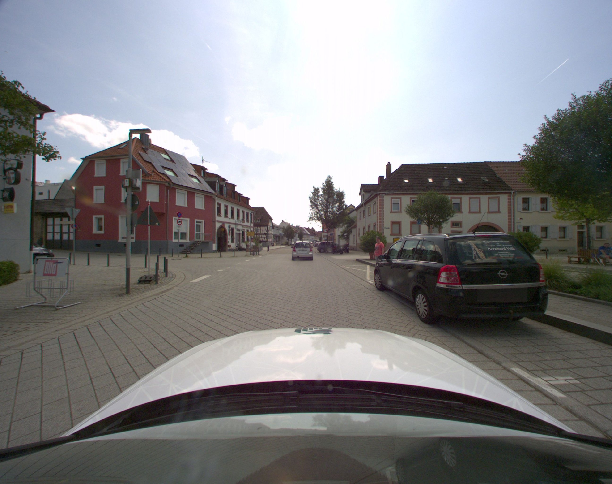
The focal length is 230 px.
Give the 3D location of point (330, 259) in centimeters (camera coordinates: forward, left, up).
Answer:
(1904, -167, -154)

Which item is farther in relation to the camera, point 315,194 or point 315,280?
point 315,194

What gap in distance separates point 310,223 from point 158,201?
697 inches

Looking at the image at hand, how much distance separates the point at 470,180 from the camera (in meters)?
27.3

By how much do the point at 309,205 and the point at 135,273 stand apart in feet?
76.4

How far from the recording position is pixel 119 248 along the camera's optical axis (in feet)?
79.7

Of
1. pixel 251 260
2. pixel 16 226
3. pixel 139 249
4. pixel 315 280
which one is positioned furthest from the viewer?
pixel 139 249

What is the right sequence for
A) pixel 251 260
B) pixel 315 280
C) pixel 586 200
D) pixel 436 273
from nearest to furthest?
pixel 436 273
pixel 586 200
pixel 315 280
pixel 251 260

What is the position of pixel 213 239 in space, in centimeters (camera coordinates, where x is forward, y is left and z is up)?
(3087, 1307, 11)

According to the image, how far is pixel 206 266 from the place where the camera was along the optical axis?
13.8 metres

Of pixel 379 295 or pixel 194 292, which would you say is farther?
pixel 194 292

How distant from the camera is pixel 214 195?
1202 inches

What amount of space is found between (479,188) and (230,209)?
33697 millimetres

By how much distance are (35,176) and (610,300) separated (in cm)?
1977

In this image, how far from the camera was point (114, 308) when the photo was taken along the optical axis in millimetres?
5428

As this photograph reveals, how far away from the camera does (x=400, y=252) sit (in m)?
5.46

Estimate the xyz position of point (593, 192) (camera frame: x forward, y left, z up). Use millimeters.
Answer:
(5110, -6328, 1048)

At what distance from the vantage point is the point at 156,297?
21.3ft

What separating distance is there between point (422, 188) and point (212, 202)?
26.8m

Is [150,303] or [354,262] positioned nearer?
[150,303]

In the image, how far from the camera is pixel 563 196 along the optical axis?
17.4 feet

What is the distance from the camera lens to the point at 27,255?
33.5 ft

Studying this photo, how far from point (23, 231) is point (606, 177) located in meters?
19.7
